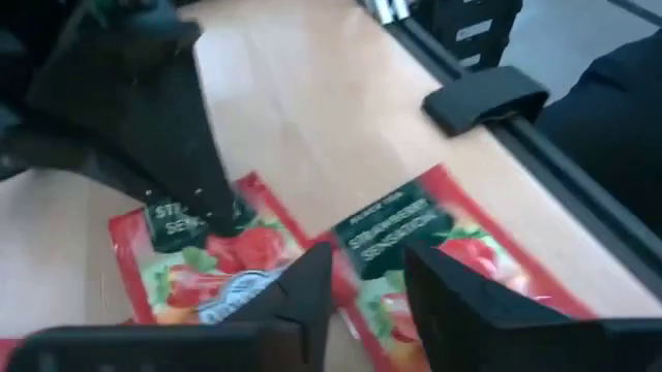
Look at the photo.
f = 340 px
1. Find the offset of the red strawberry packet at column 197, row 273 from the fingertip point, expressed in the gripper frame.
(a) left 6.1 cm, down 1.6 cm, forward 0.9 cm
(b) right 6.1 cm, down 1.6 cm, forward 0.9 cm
a
